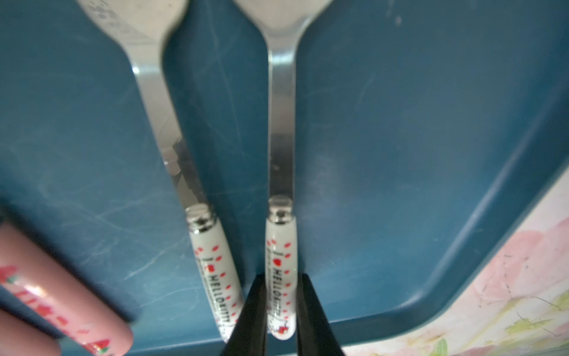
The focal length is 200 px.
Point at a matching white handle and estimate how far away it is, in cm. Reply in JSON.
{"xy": [281, 252], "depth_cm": 7.3}
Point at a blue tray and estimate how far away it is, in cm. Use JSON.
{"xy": [433, 93], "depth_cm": 5.6}
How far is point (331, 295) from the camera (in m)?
0.11
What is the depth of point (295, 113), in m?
0.05
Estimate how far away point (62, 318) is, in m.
0.07
